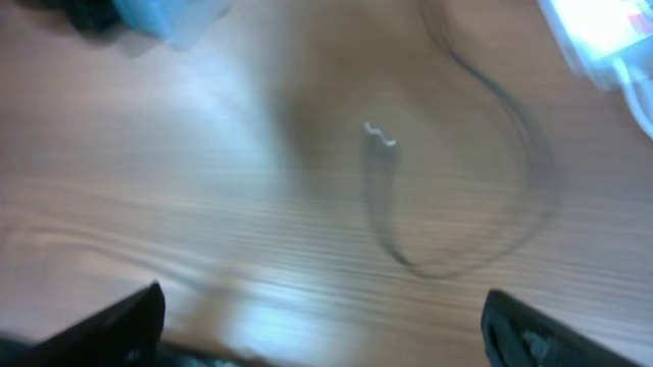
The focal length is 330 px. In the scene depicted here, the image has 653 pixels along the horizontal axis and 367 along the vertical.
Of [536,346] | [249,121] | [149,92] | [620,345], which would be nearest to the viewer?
[536,346]

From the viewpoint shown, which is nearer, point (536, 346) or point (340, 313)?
point (536, 346)

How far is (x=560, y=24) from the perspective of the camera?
1.061 feet

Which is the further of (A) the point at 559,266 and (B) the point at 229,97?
(B) the point at 229,97

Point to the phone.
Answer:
(168, 15)

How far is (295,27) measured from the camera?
41.5cm

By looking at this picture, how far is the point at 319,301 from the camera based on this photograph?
410mm

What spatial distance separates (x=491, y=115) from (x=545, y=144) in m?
0.06

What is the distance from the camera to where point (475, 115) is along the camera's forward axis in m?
0.35

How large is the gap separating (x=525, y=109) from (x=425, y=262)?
19.2 cm

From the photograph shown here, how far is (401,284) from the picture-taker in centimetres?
37.9

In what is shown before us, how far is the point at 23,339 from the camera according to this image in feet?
1.93

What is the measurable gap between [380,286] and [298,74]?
0.28m

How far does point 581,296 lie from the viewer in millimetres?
325

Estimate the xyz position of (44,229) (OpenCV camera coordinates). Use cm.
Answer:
(-48.1, 8.2, 56.5)

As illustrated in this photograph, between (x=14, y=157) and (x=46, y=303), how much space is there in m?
0.27

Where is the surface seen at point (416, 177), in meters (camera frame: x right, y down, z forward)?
(0.105, -0.005, 0.372)

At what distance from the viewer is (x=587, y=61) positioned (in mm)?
304
